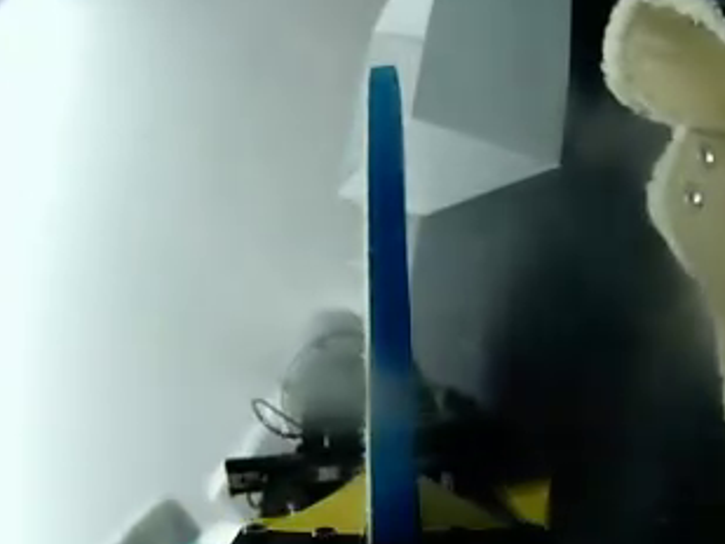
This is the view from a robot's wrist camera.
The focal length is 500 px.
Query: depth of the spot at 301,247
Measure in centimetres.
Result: Roughly 156.4cm from the viewpoint.
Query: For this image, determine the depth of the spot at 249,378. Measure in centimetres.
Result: 150.0cm or so.
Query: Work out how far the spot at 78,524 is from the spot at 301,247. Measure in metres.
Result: The distance is about 1.232m.
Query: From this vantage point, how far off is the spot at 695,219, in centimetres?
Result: Maybe 14.7cm.
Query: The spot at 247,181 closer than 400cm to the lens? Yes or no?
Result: Yes.
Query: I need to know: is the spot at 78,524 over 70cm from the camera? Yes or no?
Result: Yes.
